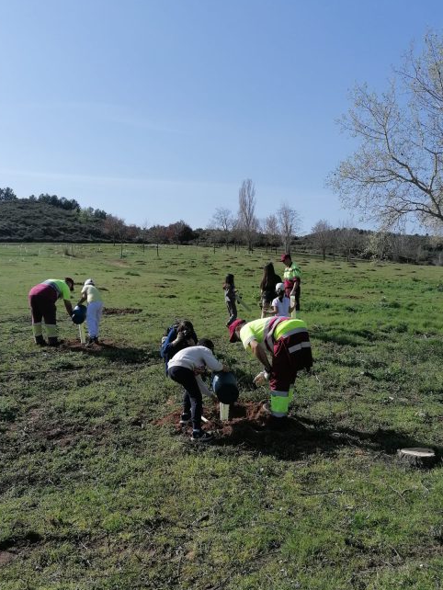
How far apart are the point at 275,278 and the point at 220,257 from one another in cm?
4137

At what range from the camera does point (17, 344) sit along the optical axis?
1338 cm

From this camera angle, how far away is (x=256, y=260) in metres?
55.0

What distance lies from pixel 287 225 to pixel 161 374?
71.5m

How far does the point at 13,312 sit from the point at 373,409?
49.3 feet

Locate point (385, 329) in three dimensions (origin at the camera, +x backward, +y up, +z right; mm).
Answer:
(-15779, -1089, 5167)

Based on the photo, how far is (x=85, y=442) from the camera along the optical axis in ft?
23.6

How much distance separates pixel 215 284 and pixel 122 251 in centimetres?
2959

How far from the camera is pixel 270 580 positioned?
4172 millimetres

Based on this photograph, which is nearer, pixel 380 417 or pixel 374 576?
pixel 374 576

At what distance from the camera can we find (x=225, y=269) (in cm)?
4280

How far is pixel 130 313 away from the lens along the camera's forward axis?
1870 cm

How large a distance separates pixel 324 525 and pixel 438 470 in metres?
2.04

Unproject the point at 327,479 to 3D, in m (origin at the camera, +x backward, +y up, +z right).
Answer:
(-5.98, -2.21, 1.27)

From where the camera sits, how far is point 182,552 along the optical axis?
4667 millimetres

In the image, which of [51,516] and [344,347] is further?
[344,347]

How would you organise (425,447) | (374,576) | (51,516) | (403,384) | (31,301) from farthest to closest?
1. (31,301)
2. (403,384)
3. (425,447)
4. (51,516)
5. (374,576)

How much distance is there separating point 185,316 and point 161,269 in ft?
80.7

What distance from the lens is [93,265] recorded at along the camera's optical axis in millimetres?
43584

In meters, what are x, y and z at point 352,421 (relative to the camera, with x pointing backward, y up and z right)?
(-7.90, -2.00, 2.07)

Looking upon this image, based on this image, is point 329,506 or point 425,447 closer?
point 329,506

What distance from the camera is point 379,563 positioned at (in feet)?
14.4

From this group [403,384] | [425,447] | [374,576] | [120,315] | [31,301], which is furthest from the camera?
[120,315]
